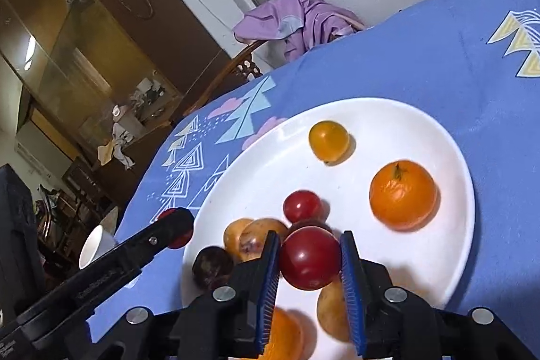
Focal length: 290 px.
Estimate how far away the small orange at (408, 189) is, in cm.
19.0
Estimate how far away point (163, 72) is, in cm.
105.2
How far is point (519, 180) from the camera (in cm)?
17.1
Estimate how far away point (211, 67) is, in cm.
128.6
